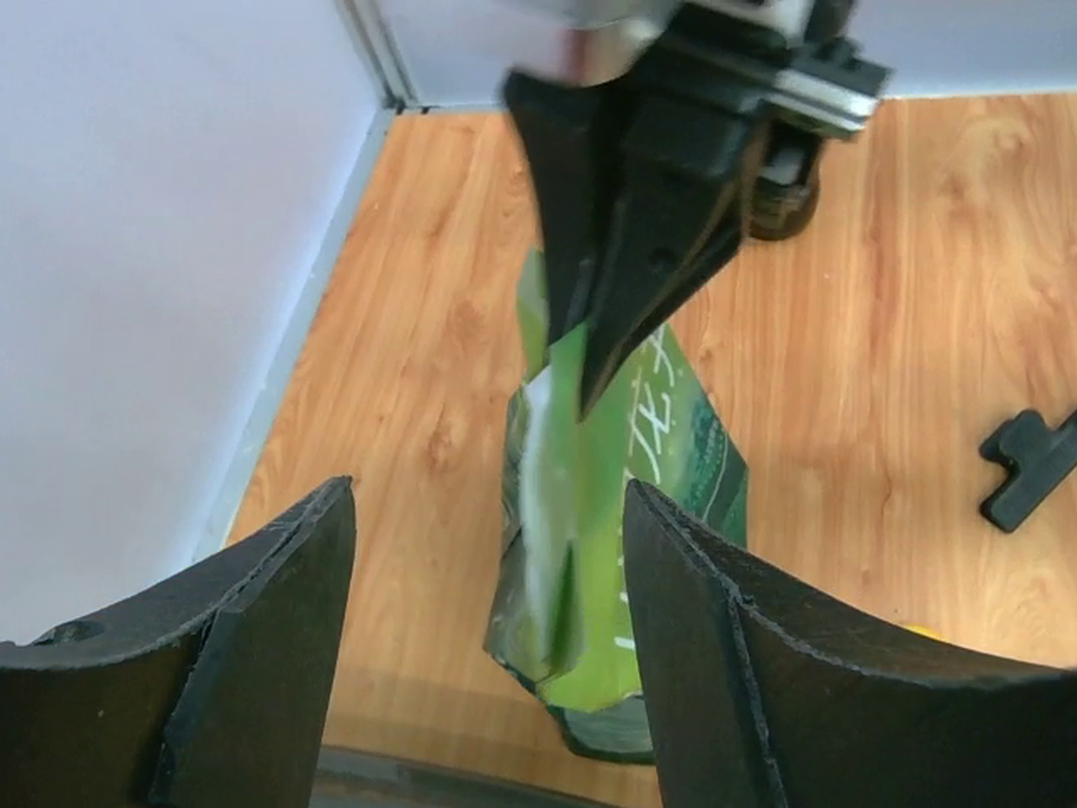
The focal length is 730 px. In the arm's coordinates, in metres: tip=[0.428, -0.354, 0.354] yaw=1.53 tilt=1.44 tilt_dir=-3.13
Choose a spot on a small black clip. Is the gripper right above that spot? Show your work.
Small black clip: pixel (1039, 453)
Going straight down, the gripper lands at: (522, 540)
Offset right in the picture ≈ 0.237 m
Offset up in the picture ≈ 0.140 m
Picture right, in the arm's axes = (cos(yaw), sin(yaw)) = (cos(1.53), sin(1.53)) = (0.041, 0.999)
Picture up, in the arm's axes = (-sin(yaw), cos(yaw)) = (-0.999, 0.041)
Move = offset right · picture right + offset up · picture up = 0.237 · (0.041, 0.999) + 0.140 · (-0.999, 0.041) = (-0.130, 0.243) m
New position = tip + move = (0.428, -0.354) + (-0.130, 0.243) = (0.298, -0.111) m
Length of the move = √((-0.130)² + 0.243²) = 0.276 m
Lined up (within 0.02 m)? 0.276 ≥ 0.02, so no
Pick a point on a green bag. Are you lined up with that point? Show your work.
Green bag: pixel (652, 436)
Going straight down, the gripper lands at: (522, 540)
Offset right in the picture ≈ 0.023 m
Offset up in the picture ≈ 0.093 m
Picture right, in the arm's axes = (cos(yaw), sin(yaw)) = (cos(1.53), sin(1.53)) = (0.041, 0.999)
Picture up, in the arm's axes = (-sin(yaw), cos(yaw)) = (-0.999, 0.041)
Move = offset right · picture right + offset up · picture up = 0.023 · (0.041, 0.999) + 0.093 · (-0.999, 0.041) = (-0.092, 0.027) m
New position = tip + move = (0.428, -0.354) + (-0.092, 0.027) = (0.336, -0.327) m
Length of the move = √((-0.092)² + 0.027²) = 0.096 m
Lined up (within 0.02 m)? 0.096 ≥ 0.02, so no
